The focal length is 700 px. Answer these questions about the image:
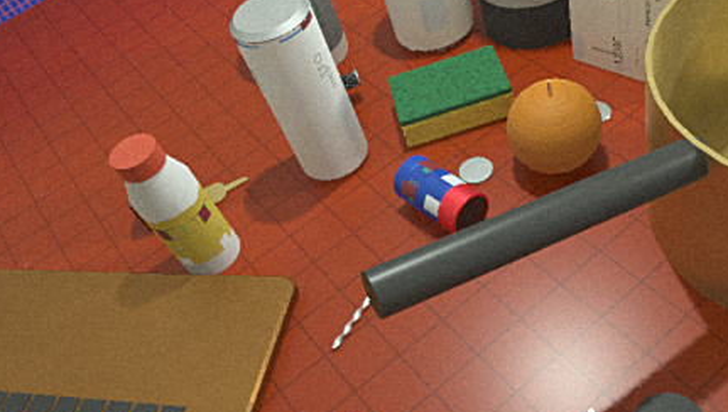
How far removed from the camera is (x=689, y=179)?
0.31 metres

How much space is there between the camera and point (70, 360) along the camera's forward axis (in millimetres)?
481

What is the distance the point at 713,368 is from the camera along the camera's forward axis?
35.3cm

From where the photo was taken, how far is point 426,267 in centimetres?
28.1

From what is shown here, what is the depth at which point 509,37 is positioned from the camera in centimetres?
57.1

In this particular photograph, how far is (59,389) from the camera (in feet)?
1.53
